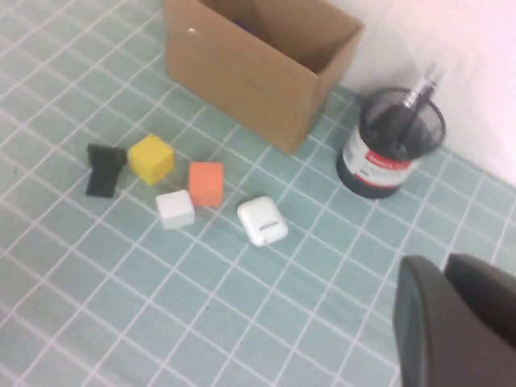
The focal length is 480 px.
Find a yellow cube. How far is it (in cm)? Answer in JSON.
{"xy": [151, 157], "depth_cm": 52.0}
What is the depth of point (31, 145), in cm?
54.6
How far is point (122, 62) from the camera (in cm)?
62.8
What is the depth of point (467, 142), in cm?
61.1
